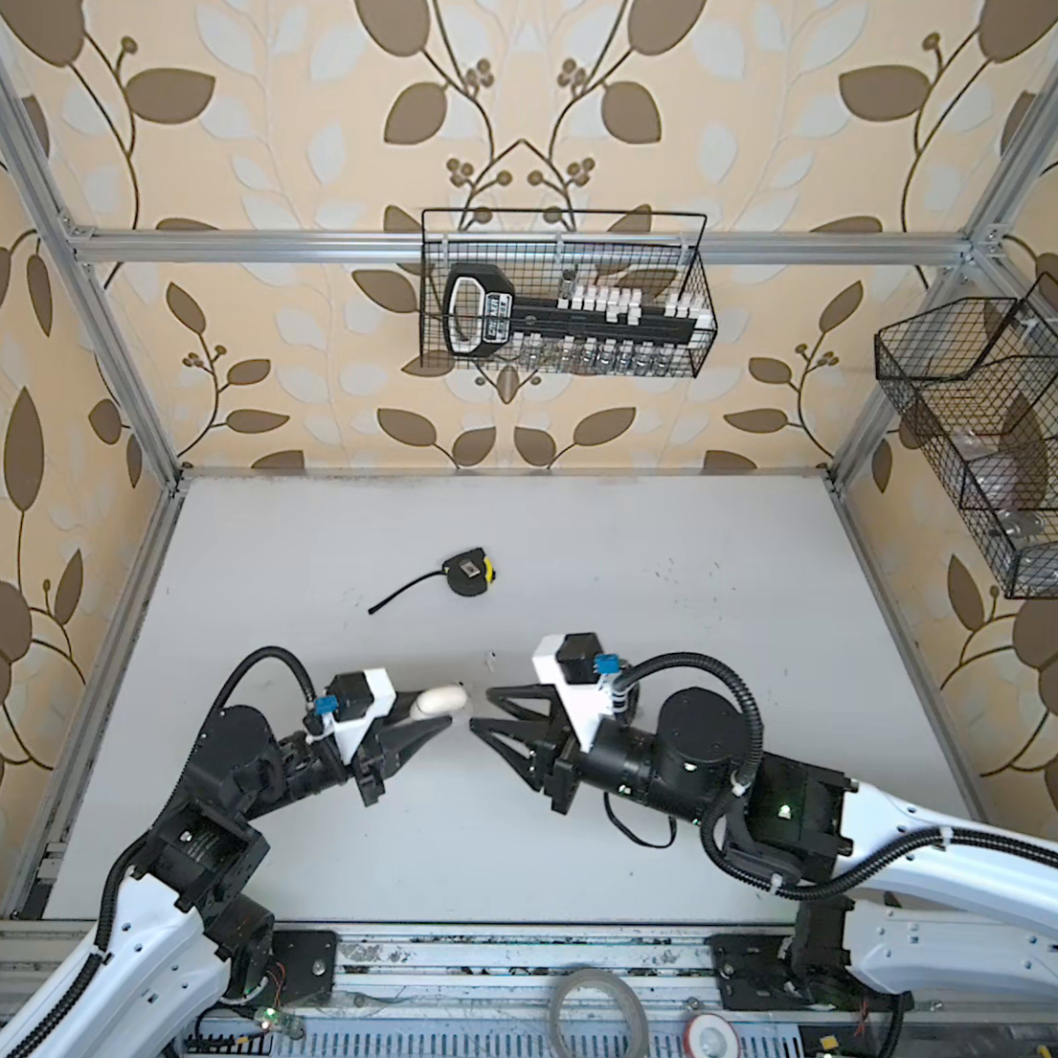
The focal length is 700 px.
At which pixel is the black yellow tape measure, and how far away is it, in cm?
(469, 574), 105.1 cm
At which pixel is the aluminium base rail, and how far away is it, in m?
(384, 973), 0.764 m
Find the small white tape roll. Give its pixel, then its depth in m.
(708, 1037), 0.707 m
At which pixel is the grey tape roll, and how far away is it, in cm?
(613, 980), 70.7 cm
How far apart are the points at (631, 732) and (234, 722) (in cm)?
32.0
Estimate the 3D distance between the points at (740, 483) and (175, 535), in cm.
95.8
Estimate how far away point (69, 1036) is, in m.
0.465
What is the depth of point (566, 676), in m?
0.540
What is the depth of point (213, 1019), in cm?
72.9
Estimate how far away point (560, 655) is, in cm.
53.4
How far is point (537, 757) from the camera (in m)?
0.565
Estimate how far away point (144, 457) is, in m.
1.204
